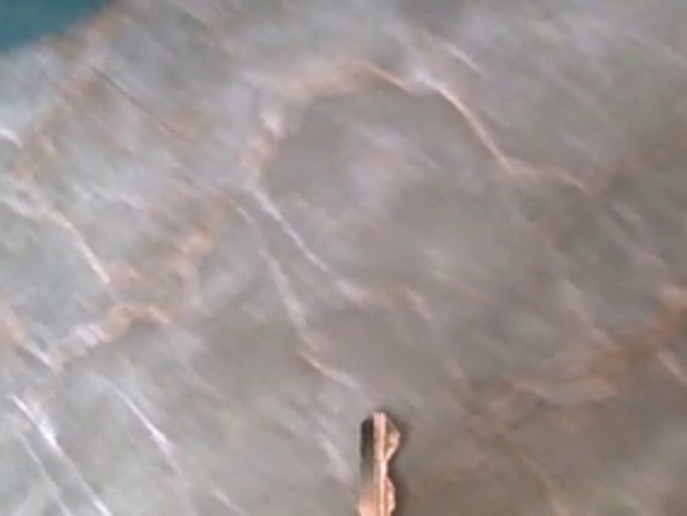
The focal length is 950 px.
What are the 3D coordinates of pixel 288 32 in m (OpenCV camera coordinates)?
(-0.005, -0.023, 0.098)

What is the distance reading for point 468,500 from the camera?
9.2cm

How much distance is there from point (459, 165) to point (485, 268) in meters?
0.010

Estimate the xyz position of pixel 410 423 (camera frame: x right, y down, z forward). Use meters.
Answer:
(0.007, 0.017, 0.094)

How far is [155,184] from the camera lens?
0.103m

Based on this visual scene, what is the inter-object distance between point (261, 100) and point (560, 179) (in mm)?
32

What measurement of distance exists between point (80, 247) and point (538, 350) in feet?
0.168

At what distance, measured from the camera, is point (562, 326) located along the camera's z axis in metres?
0.089

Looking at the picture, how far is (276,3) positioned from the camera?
9.8cm

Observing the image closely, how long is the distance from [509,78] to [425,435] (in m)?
0.036

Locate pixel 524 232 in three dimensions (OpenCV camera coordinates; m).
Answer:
(0.017, -0.002, 0.090)

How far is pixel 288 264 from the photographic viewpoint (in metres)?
0.098

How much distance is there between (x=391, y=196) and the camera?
0.095 meters

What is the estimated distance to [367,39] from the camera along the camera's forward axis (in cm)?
9.5

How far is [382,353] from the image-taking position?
0.095 meters

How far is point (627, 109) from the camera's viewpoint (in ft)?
0.285

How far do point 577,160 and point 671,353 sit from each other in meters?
0.020
